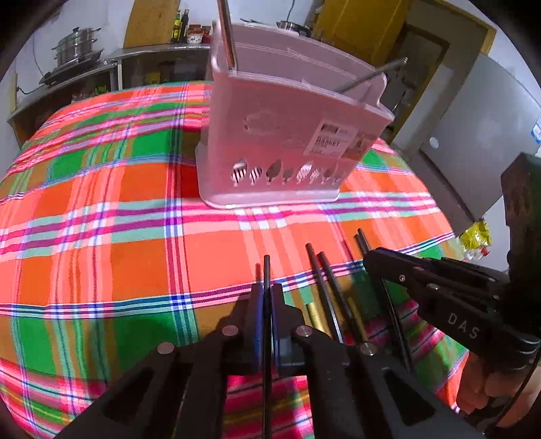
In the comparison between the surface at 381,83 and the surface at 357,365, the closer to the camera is the surface at 357,365.
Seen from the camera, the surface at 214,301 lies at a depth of 126 millimeters.
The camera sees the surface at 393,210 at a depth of 233 millimeters.
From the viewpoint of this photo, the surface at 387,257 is 134 millimeters away.
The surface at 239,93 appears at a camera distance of 91 millimeters.
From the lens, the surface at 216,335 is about 75 millimeters away.
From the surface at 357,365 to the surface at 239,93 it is 136 millimeters.
